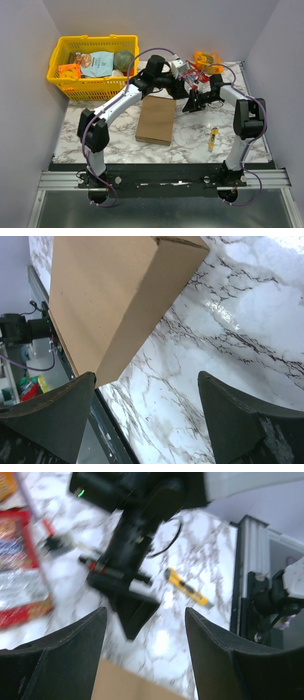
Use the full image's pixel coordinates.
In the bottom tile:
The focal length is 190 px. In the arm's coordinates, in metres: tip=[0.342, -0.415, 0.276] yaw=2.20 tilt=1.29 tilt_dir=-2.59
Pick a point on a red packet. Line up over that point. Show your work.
Red packet: pixel (19, 567)
Spot straight below the gripper: (117, 646)
Error right in the picture ≈ -0.191 m
Error up in the picture ≈ 0.128 m
Picture right, in the arm's axes = (cos(yaw), sin(yaw)) = (cos(2.20), sin(2.20)) = (-0.589, 0.808)
Picture up, in the arm's axes = (-sin(yaw), cos(yaw)) = (-0.808, -0.589)
Move = error right · picture right + error up · picture up = -0.191 · (-0.589, 0.808) + 0.128 · (-0.808, -0.589) = (0.009, -0.230) m
Target = tip + move = (0.342, -0.415) + (0.009, -0.230) = (0.351, -0.645) m
Distance to move = √(0.009² + (-0.230)²) = 0.230 m
Lined up before moving (within 0.02 m)? 0.230 ≥ 0.02, so no
